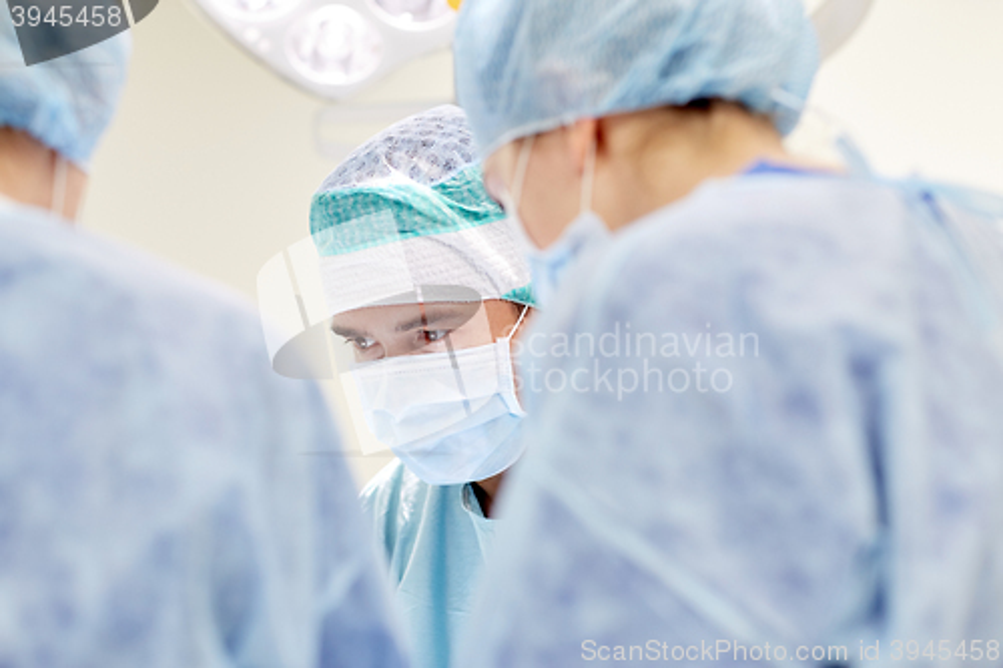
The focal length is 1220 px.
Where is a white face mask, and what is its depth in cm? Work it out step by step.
Pixel: (446, 412)
Edge pixels: (360, 396), (520, 422)
Size in the image = √((520 − 360)² + (422 − 396)²) = 162 px
Real size ≈ 14.8 cm
Distance = focal length × real size / size in the image = 1220 × 14.8 / 162 = 111.5 cm
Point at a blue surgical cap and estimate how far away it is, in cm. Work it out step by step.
Pixel: (414, 219)
Edge pixels: (311, 209), (514, 229)
Size in the image = √((514 − 311)² + (229 − 209)²) = 204 px
Real size ≈ 18.6 cm
Distance = focal length × real size / size in the image = 1220 × 18.6 / 204 = 111.2 cm
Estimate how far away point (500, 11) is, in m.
0.82
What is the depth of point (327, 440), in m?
0.71
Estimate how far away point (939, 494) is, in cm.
64.5
